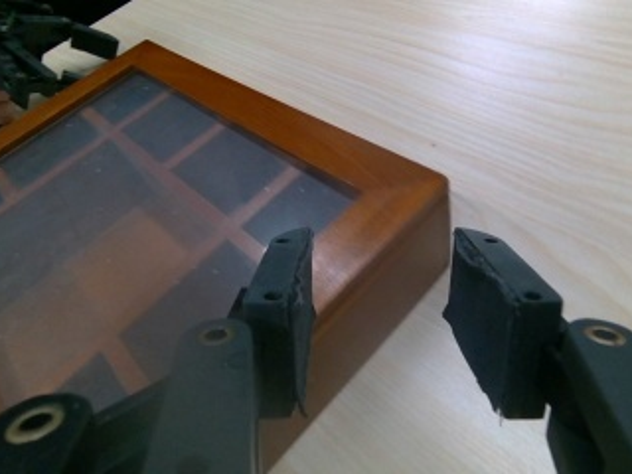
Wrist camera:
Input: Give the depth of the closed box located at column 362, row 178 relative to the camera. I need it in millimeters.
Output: Approximately 182 mm.
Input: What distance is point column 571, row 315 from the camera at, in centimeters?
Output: Approximately 17.9 cm.
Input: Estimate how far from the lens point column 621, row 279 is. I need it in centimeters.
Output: Approximately 18.1 cm.
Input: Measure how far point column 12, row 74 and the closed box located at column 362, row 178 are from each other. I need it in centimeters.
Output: Approximately 31.9 cm.
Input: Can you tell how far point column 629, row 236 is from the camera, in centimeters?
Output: Approximately 19.2 cm.
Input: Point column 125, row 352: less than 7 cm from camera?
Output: Nope.
